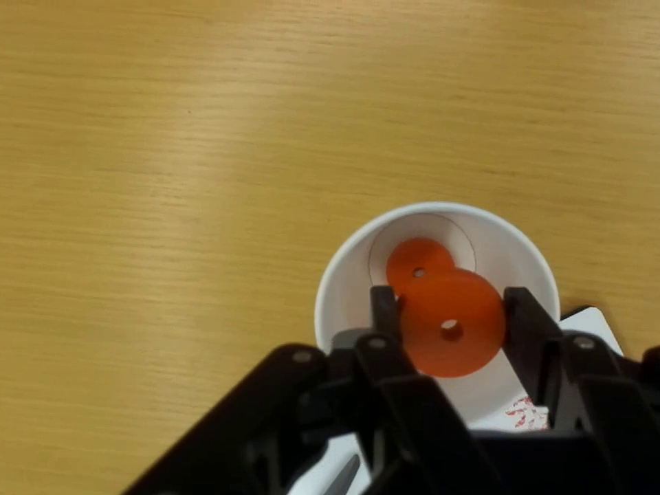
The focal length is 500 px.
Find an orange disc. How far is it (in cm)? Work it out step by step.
Position in the image: (450, 301)
Opposite edges: (442, 273), (463, 375)
Size in the image = sqrt((463 - 442)**2 + (375 - 273)**2) = 104 px
True size ~ 3.4 cm
Distance from the camera = focal length * true size / size in the image = 500 * 3.4 / 104 = 16.3 cm
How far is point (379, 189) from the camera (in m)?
0.289
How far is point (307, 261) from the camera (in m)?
0.300
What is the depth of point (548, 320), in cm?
14.0
